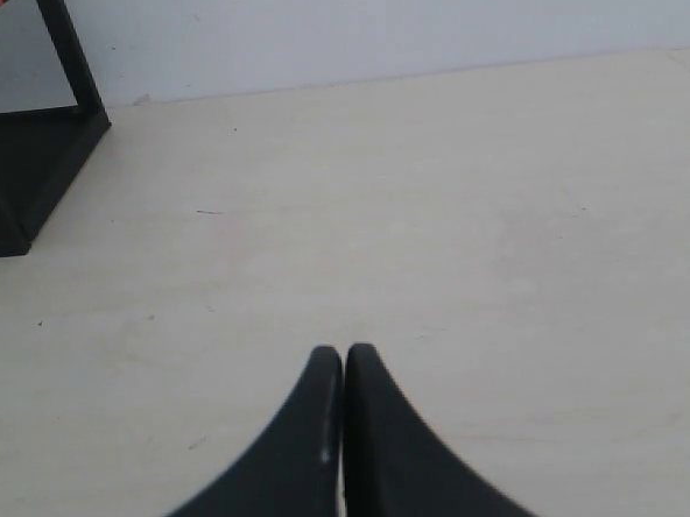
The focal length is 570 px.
Along the camera's viewing axis, the surface at 445,28 is 62.7 centimeters out.
The Euclidean distance from the surface at 394,514 to the surface at 497,405 measures 26.1 centimeters.
Measured from the camera, the surface at 106,419 is 32.6 centimeters away.
In this image, the surface at 497,405 is behind the surface at 394,514 by roughly 24.5 centimeters.
Of the surface at 325,118 and the surface at 111,459, the camera is closer to the surface at 111,459.
Measured in 3D, the distance from the surface at 364,186 to the surface at 325,118 is 14.3 centimeters.
The surface at 111,459 and the surface at 445,28 are 53.5 centimeters apart.
